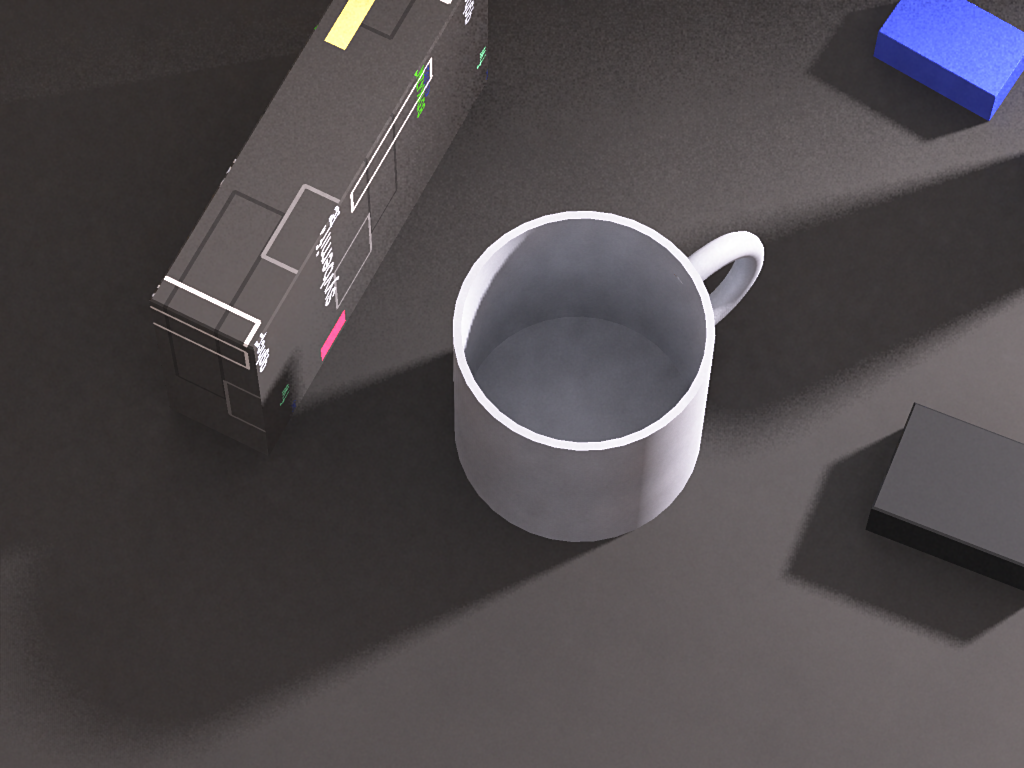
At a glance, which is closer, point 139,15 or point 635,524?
point 635,524

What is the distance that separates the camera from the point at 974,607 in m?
1.371

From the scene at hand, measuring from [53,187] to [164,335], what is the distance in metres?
0.128

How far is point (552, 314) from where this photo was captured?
140.7 centimetres

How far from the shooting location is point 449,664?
4.466 feet

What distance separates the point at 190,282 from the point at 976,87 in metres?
0.323

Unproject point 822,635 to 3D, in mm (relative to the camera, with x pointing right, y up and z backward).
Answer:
(113, -91, -1367)

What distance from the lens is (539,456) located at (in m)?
1.311

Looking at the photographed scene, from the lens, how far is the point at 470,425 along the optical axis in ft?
4.389

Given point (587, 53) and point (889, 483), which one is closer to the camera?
point (889, 483)

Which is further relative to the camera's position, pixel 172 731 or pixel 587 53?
pixel 587 53

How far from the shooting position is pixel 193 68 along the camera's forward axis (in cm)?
145.6

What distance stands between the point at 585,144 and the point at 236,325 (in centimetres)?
19.9

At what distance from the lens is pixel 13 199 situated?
4.703ft

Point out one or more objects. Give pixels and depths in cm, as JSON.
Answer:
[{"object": "box", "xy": [313, 208], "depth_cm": 132.4}]

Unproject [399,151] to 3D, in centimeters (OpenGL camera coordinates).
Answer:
(-4.1, 8.5, -137.2)

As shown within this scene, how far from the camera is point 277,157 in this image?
1332 millimetres

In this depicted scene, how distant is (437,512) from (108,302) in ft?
0.494
